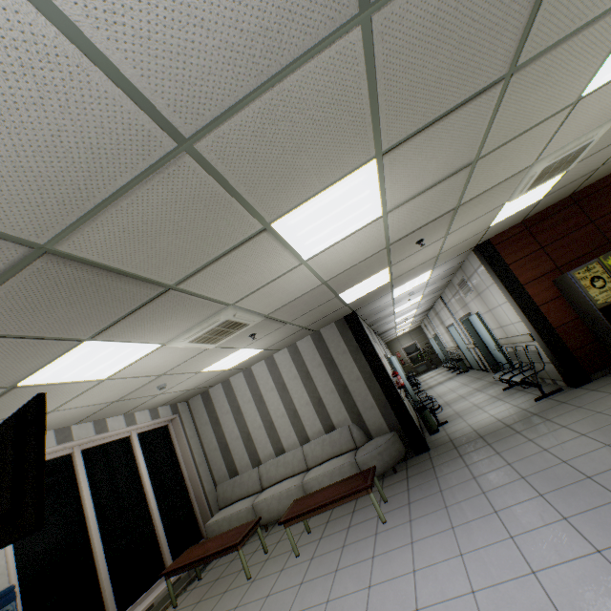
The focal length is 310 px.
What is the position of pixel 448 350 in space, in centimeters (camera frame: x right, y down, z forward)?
(812, 258, 1738)

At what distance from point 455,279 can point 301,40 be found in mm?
9116

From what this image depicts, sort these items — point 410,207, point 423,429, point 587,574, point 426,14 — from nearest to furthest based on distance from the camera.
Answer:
point 426,14 < point 587,574 < point 410,207 < point 423,429

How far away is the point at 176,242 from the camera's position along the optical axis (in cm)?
215

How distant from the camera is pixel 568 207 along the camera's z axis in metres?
6.26

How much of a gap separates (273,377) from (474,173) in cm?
589

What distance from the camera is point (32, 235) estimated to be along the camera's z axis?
1.59 metres

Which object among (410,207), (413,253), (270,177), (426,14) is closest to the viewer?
(426,14)

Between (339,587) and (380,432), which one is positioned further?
(380,432)

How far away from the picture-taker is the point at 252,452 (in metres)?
7.36

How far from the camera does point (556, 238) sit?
6234mm

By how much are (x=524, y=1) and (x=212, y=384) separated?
7723mm

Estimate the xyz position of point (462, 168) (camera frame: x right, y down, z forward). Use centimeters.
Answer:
(160, -139, 310)

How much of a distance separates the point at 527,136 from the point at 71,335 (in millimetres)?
4714

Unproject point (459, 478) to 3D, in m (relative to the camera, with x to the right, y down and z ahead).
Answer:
(2.26, 2.54, 4.48)

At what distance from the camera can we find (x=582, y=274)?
5398 millimetres

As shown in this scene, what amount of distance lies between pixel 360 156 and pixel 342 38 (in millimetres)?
845

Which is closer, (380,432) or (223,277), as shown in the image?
(223,277)

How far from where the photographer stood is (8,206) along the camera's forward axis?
4.60ft

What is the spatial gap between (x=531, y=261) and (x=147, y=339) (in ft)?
23.5

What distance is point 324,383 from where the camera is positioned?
7.13 m

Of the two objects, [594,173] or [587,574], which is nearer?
[587,574]

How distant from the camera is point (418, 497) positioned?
14.8 ft
